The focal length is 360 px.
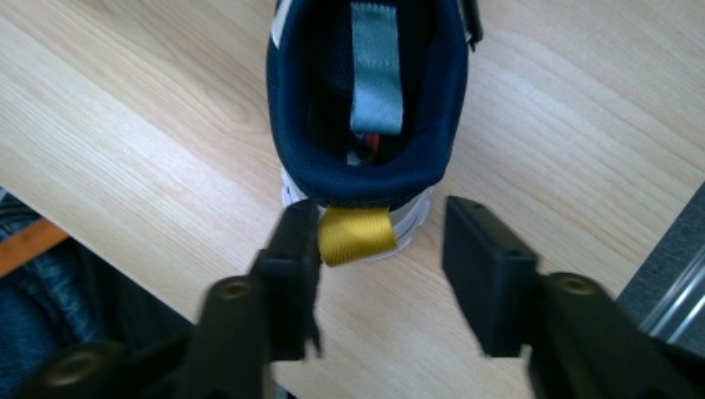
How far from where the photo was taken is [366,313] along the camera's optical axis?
0.684ft

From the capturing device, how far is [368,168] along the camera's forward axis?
0.357 ft

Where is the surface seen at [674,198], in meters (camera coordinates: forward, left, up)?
(0.203, -0.182, 0.000)

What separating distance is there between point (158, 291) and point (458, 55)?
0.663 feet

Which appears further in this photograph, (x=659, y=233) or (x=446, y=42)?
(x=659, y=233)

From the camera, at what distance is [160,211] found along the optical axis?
8.26 inches

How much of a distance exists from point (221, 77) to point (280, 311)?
0.571 feet

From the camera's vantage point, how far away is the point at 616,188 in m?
0.203

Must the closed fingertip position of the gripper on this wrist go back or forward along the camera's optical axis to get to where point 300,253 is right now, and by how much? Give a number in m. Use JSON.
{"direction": "back", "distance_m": 0.039}

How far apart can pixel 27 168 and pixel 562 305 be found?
275 millimetres

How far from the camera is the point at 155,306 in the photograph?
268 mm

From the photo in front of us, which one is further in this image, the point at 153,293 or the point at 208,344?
the point at 153,293

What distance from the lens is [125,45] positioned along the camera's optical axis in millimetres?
208

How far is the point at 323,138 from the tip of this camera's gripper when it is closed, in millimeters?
64

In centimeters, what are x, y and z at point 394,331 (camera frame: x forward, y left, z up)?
(20.8, -2.5, -7.6)

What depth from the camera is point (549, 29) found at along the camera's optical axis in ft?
0.666

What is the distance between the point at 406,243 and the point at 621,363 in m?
0.152

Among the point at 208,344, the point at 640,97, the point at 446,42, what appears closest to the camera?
the point at 208,344

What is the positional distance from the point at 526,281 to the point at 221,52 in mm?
201

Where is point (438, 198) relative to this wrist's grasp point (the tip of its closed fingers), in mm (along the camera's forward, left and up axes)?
(94, -40, 7)

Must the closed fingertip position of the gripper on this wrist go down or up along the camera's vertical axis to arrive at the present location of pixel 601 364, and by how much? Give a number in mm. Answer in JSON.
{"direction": "down", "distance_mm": 16}

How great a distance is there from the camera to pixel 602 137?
8.00 inches

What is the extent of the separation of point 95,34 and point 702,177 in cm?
35.7

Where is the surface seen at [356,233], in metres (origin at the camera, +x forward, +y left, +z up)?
(0.087, -0.001, -0.008)

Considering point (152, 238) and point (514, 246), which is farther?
point (152, 238)

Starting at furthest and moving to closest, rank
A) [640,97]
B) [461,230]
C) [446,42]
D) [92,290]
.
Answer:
[92,290] > [640,97] > [446,42] > [461,230]

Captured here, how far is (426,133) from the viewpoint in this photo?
0.128 metres
